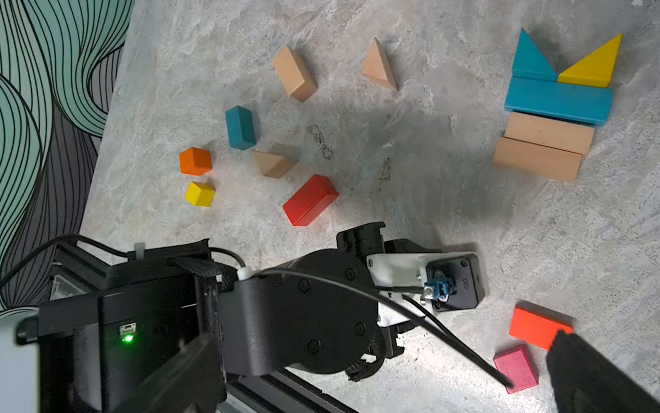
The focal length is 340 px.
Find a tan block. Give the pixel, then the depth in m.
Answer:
(294, 72), 0.437 m

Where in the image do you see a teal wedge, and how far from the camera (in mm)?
(530, 56), 291 mm

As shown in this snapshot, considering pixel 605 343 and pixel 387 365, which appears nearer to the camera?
pixel 605 343

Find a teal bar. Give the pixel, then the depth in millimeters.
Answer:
(558, 101), 288 millimeters

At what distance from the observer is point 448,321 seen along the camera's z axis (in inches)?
13.48

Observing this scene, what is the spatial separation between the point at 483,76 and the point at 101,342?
1.232 ft

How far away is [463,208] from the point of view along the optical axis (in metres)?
0.342

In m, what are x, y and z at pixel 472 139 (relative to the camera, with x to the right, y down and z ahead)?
(0.156, -0.067, 0.342)

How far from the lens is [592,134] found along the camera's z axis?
274mm

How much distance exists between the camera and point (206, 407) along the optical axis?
101 millimetres

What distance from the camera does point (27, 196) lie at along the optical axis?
2.156 ft

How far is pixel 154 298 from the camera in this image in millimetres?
221

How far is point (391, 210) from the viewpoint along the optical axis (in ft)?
1.261

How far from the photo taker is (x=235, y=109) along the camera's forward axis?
0.489m

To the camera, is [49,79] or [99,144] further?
[99,144]

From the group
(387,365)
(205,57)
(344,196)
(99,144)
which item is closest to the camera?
(387,365)

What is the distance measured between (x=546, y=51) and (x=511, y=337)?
0.271 metres

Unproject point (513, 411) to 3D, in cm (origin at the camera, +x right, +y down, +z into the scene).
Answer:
(17.5, 18.1, 30.6)

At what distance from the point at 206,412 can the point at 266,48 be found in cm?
48.6

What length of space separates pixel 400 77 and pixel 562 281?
0.879 ft
